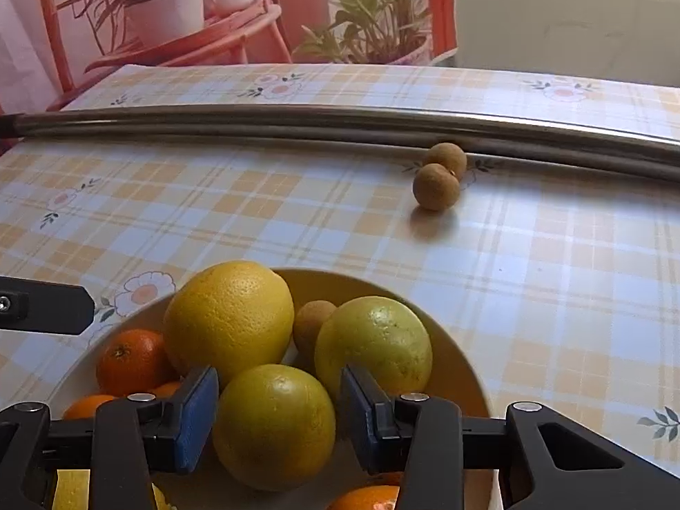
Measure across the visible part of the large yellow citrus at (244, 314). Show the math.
True size ≈ 5.9 cm
Endpoints: (165, 350), (291, 294)
Size in pixels = √((291 - 165)² + (350 - 294)²) = 138 px
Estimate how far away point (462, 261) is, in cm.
26.3
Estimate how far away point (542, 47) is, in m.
1.164
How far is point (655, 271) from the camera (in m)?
0.219
